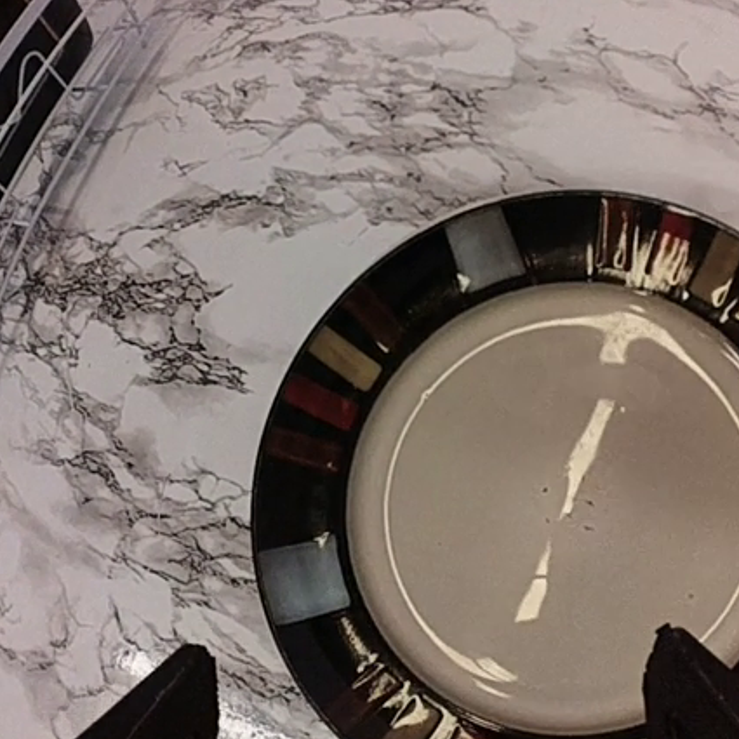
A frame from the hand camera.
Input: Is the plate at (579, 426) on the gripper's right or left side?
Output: right
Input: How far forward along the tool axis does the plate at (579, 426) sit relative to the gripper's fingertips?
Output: 4.4 inches
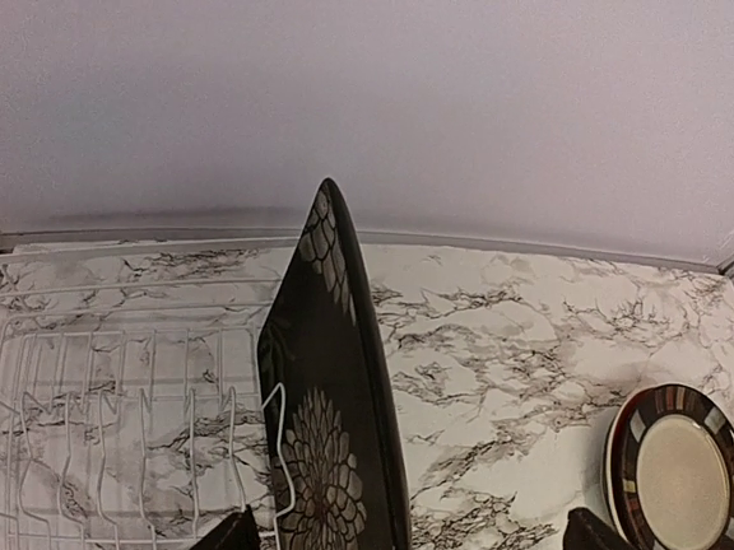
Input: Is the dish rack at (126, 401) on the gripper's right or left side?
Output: left
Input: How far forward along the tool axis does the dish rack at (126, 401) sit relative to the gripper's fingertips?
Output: 7.2 inches
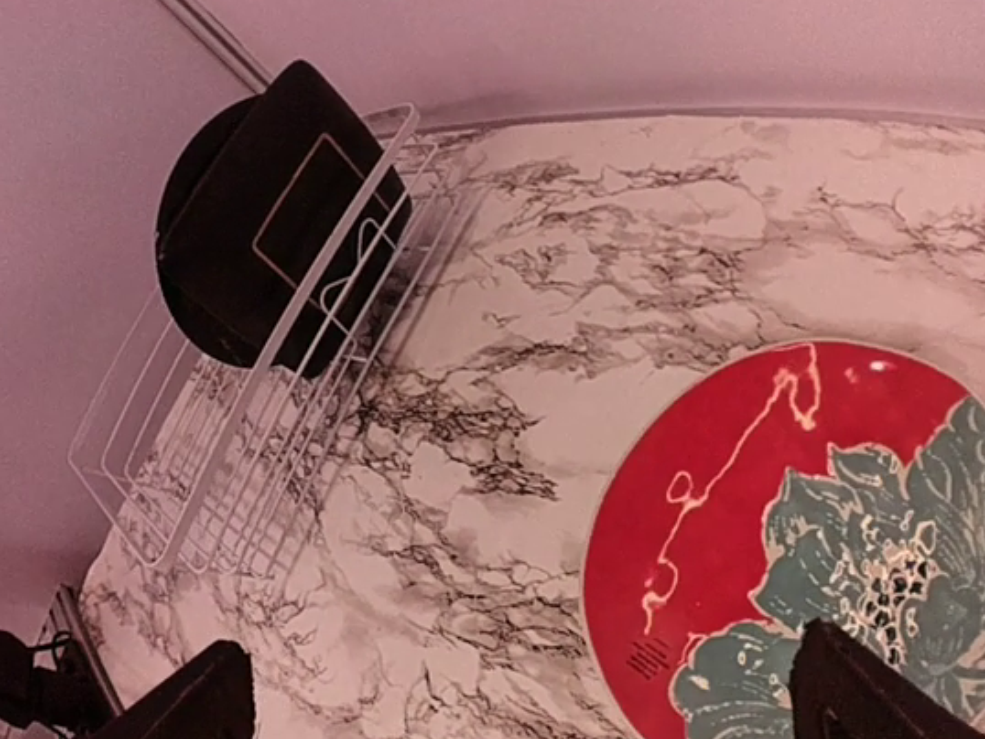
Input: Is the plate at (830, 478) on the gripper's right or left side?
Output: right
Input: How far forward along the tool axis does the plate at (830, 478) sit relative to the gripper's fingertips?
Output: 6.1 inches
